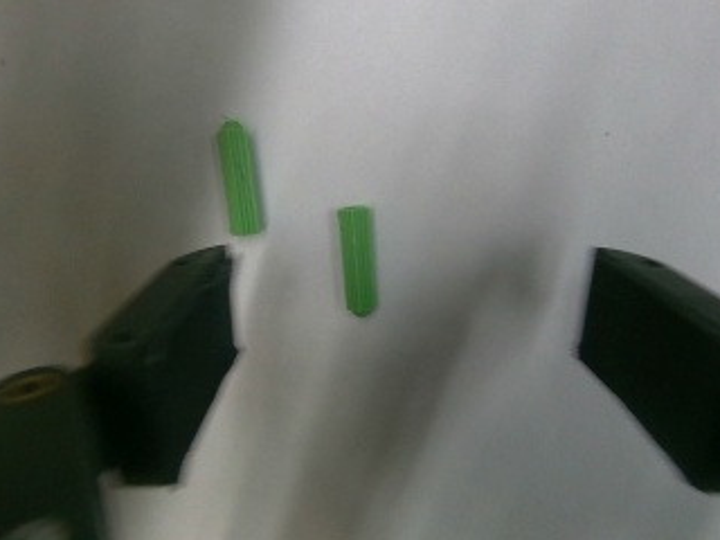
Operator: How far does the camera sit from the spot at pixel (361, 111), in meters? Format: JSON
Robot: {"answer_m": 0.109}
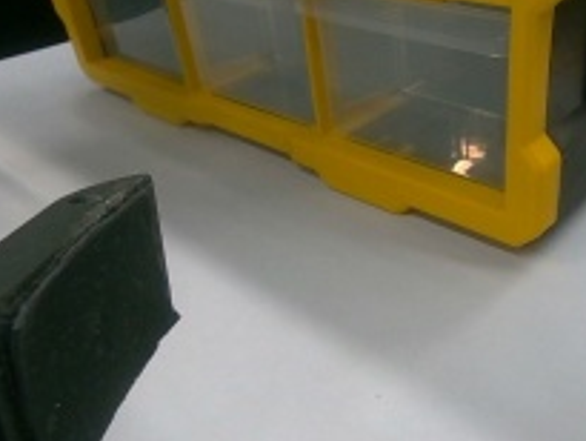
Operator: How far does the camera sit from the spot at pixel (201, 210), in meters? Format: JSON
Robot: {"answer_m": 0.340}
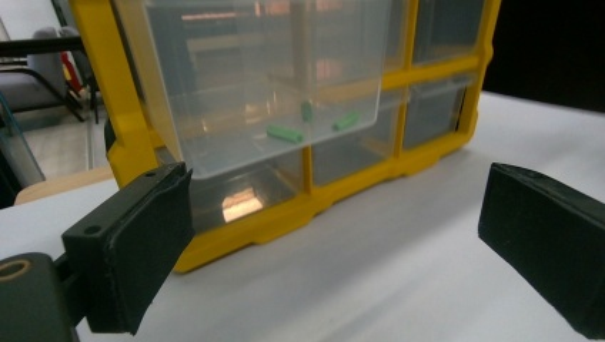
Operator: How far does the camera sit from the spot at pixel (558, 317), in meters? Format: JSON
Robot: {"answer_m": 0.203}
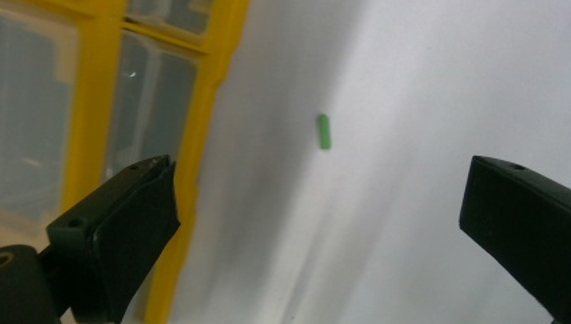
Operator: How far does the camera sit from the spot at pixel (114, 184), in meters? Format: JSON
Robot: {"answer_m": 0.076}
